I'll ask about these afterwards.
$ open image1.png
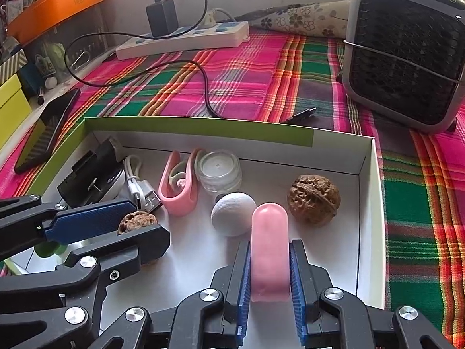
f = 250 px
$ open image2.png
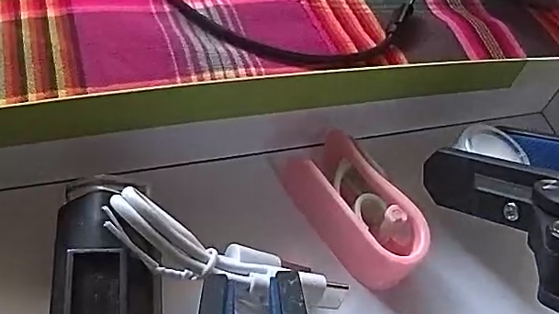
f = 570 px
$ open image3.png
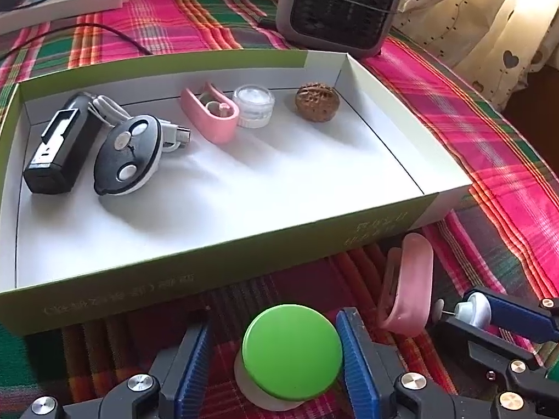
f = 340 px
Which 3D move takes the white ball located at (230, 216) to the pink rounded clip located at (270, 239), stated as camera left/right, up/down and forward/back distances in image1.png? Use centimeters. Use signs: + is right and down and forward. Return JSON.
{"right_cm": 2.1, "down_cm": 0.9, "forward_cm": -1.5}
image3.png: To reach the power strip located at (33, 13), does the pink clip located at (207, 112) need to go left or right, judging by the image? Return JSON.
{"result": "left"}
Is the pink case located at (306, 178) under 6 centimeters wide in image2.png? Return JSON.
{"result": true}
